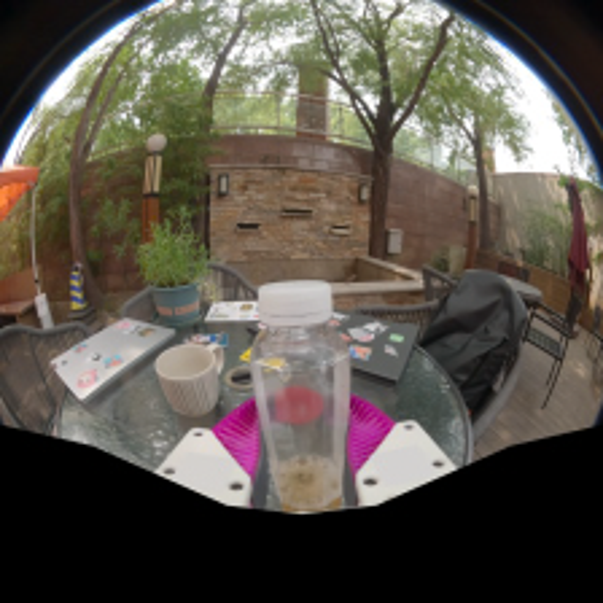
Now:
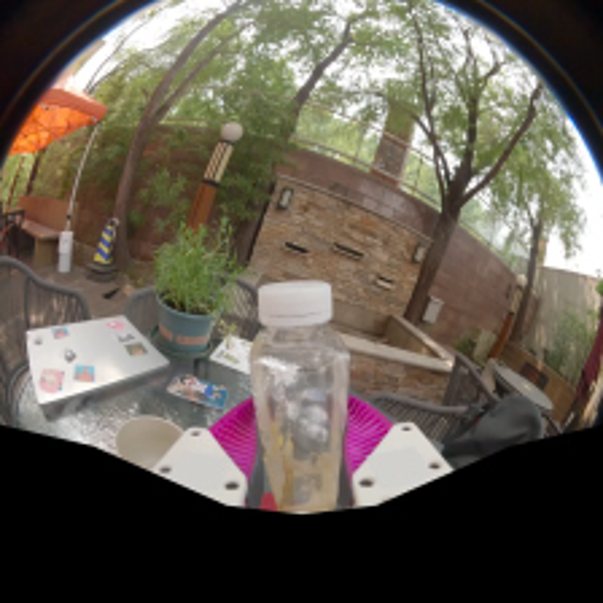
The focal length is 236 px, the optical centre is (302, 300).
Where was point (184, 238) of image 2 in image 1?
[156, 233]
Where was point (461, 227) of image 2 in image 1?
[401, 159]
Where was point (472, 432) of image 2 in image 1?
[444, 311]
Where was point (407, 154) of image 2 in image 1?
[328, 108]
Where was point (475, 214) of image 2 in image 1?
[412, 143]
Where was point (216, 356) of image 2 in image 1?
[210, 317]
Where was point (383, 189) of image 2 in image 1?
[312, 146]
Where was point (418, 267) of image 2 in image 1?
[367, 206]
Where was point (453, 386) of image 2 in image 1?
[429, 296]
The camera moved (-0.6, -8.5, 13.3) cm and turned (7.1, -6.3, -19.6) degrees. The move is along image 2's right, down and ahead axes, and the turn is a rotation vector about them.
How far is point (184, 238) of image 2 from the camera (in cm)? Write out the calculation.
In image 1: (156, 233)
Lens distortion: too large to triangulate
Depth by eye ≈ 42.5 cm
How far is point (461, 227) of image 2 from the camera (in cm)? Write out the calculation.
In image 1: (401, 159)
Lens distortion: too large to triangulate
Depth by eye ≈ 345.6 cm
